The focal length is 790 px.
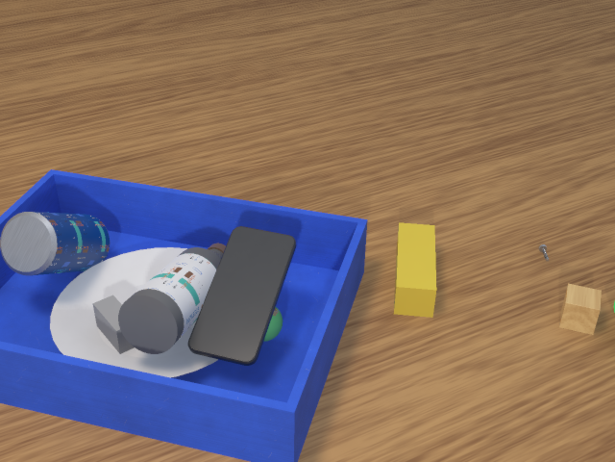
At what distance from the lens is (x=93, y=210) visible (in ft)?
3.22

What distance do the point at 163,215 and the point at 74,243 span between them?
5.70 inches

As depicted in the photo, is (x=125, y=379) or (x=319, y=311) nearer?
(x=125, y=379)

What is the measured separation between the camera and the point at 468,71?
56.37 inches

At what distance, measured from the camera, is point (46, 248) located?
0.80 meters

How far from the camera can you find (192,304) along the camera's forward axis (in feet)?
2.51

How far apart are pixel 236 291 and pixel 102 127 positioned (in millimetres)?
555

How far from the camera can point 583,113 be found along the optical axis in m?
1.30

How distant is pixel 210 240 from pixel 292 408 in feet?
1.14

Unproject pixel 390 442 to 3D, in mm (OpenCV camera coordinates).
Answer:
(76, 194, 725)

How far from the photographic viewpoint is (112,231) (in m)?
0.99

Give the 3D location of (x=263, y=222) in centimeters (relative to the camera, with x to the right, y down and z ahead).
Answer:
(-5.1, -1.0, 92.3)

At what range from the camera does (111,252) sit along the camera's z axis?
37.65 inches

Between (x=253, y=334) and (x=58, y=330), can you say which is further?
(x=58, y=330)

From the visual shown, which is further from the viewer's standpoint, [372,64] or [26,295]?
[372,64]

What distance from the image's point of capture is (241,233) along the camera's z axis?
82.8cm

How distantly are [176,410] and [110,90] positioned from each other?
795 millimetres

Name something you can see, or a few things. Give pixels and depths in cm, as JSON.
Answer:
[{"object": "block", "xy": [110, 322], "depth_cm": 79.6}, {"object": "bottle", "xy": [169, 300], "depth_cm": 73.8}]
